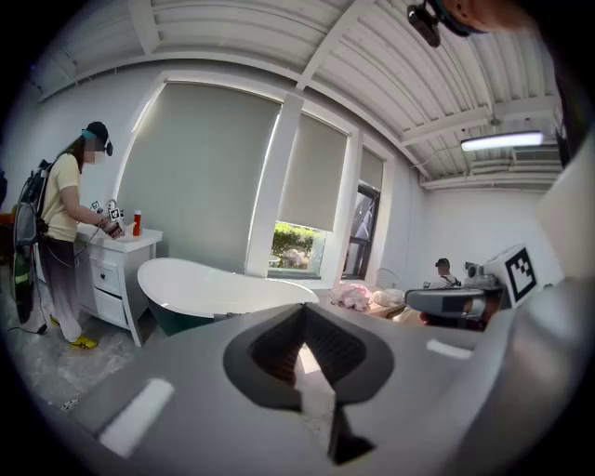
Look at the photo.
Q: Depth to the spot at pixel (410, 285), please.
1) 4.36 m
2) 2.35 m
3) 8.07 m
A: 2
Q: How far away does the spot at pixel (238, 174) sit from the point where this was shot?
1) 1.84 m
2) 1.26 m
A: 2
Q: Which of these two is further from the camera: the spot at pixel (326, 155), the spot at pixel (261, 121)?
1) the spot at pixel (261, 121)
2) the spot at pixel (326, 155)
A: 2
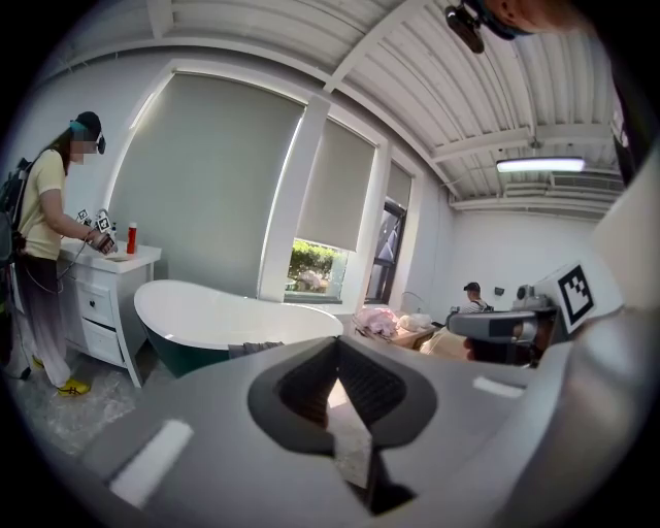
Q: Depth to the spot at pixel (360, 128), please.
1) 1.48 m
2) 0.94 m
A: 1
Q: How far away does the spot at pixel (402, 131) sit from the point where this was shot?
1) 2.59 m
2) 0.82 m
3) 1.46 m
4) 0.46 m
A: 3
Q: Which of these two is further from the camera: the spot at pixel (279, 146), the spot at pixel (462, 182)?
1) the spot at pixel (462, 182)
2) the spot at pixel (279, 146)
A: 1
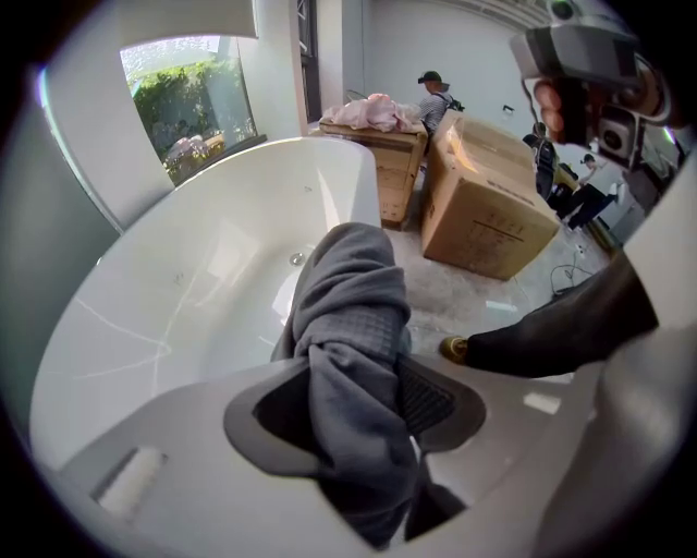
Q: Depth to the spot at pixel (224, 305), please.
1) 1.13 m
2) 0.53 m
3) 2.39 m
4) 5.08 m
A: 2
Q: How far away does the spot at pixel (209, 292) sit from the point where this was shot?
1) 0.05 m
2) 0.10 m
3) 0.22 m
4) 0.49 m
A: 4
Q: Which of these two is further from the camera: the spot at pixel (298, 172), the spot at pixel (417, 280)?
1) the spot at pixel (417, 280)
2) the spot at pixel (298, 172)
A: 1
